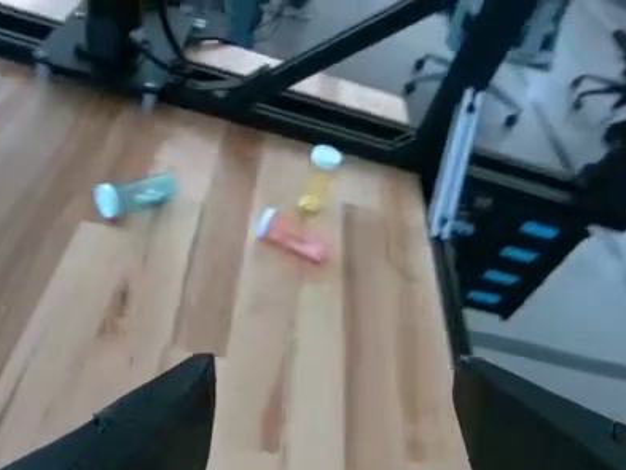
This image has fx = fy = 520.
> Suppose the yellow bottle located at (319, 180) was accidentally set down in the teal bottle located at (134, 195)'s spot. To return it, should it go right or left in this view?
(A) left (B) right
(B) right
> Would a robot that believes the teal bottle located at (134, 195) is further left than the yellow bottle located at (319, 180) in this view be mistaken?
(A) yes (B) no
(B) no
